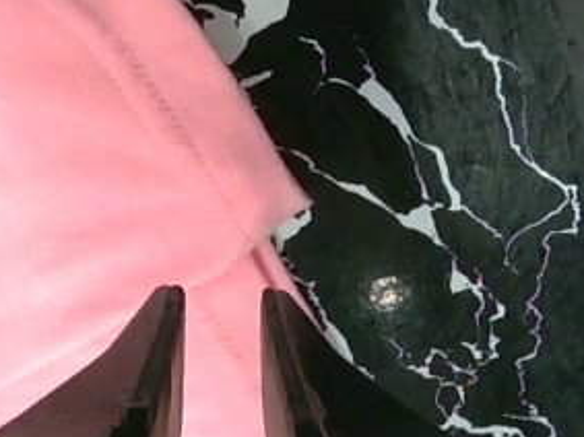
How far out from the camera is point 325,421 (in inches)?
3.48

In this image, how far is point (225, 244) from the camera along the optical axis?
19.3 cm

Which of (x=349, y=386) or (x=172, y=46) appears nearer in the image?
(x=349, y=386)

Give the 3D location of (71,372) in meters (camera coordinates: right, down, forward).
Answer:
(-0.058, 0.040, 0.209)

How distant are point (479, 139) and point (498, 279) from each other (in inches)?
1.50

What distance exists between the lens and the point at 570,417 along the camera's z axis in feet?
0.743

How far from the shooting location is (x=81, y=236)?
0.192 meters

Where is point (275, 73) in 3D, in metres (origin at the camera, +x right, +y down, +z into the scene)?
(-0.004, -0.033, 0.184)

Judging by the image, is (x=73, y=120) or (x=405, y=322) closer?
(x=73, y=120)

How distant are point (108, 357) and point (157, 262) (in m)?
0.090

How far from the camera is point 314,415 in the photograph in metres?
0.092

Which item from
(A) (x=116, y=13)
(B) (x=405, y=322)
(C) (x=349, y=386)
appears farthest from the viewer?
(B) (x=405, y=322)

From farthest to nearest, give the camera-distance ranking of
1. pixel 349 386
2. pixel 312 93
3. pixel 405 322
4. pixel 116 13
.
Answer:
pixel 405 322
pixel 312 93
pixel 116 13
pixel 349 386

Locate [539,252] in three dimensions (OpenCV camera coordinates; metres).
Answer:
(0.061, 0.008, 0.205)

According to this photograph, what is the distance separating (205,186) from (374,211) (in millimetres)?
42

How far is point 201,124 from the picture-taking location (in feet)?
0.581

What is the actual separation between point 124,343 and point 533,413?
146 millimetres

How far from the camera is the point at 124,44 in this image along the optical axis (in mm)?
168

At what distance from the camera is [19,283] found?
0.197 metres

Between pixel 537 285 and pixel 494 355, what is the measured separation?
0.023m

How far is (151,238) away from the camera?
7.61 inches

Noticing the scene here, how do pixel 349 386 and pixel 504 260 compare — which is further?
pixel 504 260

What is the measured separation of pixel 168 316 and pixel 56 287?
0.249ft
